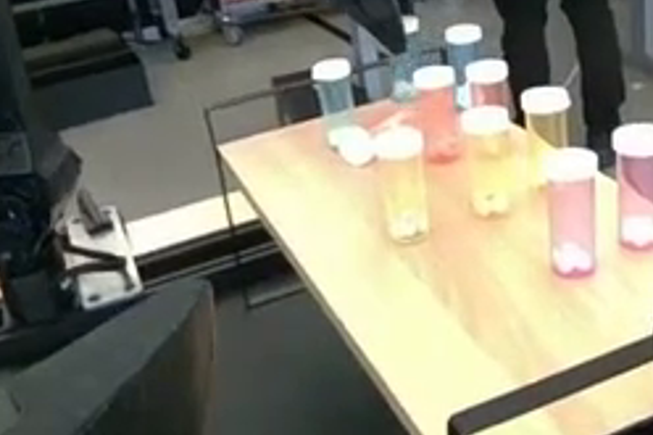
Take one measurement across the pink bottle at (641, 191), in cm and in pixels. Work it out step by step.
True size ≈ 6.5 cm
Edges: (641, 125), (641, 249)
Apparent size = 249 - 125 = 124 px
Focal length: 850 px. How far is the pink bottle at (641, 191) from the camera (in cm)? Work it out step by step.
Distance = focal length · true size / apparent size = 850 · 6.5 / 124 = 44.6 cm
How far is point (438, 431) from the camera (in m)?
0.341
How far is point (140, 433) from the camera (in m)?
0.080
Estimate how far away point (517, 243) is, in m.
0.459
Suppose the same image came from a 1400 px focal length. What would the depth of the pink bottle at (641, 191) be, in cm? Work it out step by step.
Distance = focal length · true size / apparent size = 1400 · 6.5 / 124 = 73.4 cm
